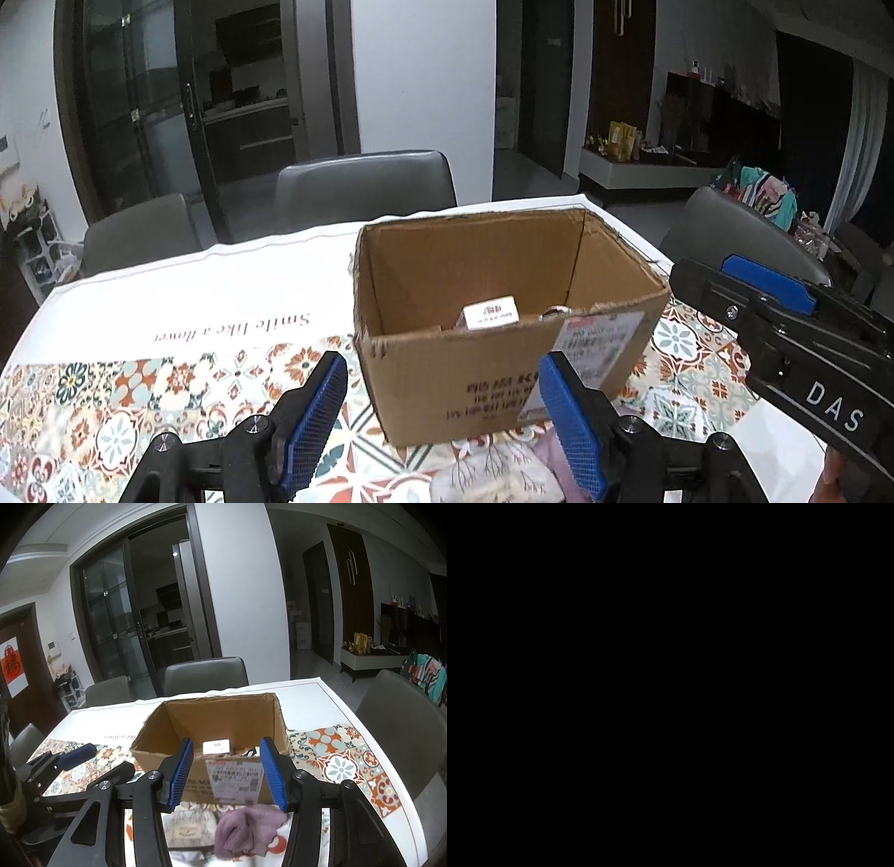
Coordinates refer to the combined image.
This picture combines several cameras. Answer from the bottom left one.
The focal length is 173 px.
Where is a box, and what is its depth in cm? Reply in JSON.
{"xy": [223, 727], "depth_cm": 35.4}
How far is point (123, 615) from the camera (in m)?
1.370
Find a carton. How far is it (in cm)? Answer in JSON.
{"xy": [216, 746], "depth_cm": 31.4}
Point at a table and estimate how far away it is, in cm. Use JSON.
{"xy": [307, 700], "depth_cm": 52.3}
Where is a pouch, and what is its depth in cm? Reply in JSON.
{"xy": [190, 827], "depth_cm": 21.8}
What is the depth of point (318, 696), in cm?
52.9
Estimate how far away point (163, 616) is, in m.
3.315
